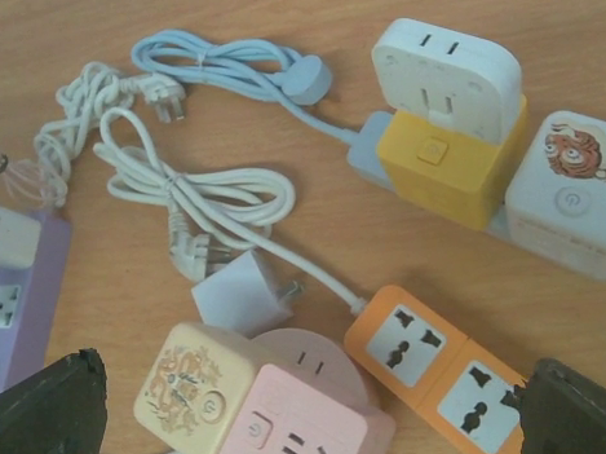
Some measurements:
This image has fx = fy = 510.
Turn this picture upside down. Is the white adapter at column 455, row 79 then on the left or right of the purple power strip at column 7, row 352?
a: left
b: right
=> a
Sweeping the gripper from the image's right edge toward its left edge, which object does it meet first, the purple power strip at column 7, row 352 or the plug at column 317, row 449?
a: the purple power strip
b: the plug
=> b
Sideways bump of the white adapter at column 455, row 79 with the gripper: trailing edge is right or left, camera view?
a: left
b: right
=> a
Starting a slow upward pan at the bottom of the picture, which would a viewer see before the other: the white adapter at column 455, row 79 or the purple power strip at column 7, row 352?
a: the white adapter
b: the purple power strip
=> b
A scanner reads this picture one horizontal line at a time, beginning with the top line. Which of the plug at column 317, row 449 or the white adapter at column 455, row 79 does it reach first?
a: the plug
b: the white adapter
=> b
